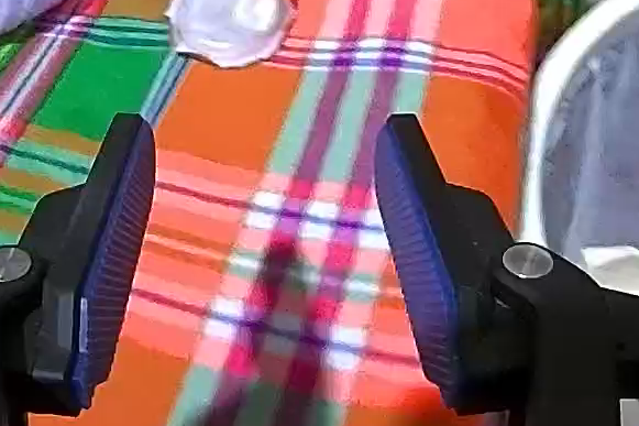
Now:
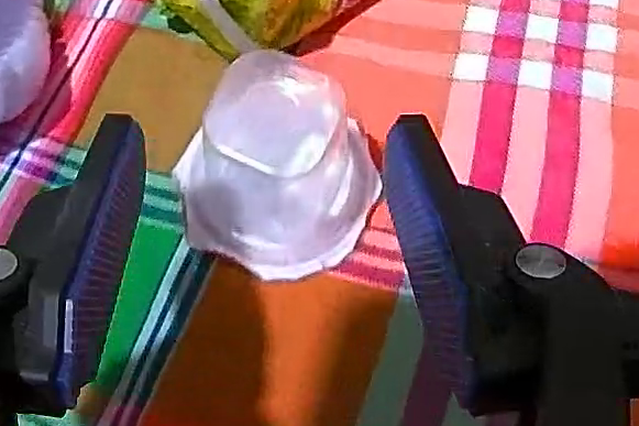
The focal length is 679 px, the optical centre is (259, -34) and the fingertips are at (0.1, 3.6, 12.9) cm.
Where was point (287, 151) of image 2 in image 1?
out of view
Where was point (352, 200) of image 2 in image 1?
[275, 20]
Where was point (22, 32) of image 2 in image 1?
out of view
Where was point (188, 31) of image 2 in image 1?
out of view
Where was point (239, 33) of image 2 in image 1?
out of view
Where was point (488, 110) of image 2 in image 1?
out of view
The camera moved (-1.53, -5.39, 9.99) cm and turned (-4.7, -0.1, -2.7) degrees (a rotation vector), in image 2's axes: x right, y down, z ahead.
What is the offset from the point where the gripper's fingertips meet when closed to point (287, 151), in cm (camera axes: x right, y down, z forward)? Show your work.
Same point in image 1: out of view, so can't triangulate
Depth by eye ≈ 12.0 cm
Right of the camera = (x - centre x) * depth / focal length = (287 - 259) * 12.0 / 679 = 0.5 cm
Down from the camera = (y - centre y) * depth / focal length = (151 - (-34)) * 12.0 / 679 = 3.3 cm
From the fingertips = (right, down, depth) - fingertips = (0.5, 3.3, 12.0) - (0.1, 3.6, 12.9) = (0.4, -0.3, -0.9) cm
Between the fingers? yes
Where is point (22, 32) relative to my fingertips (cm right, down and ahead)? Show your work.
Same point in image 1: out of view, so can't triangulate
Depth by eye ≈ 17.8 cm
Right of the camera ≈ -6.5 cm
Down from the camera ≈ 1.8 cm
From the fingertips = (right, down, depth) - fingertips = (-6.5, 1.8, 17.8) - (0.1, 3.6, 12.9) = (-6.6, -1.8, 4.9) cm
Between the fingers? no
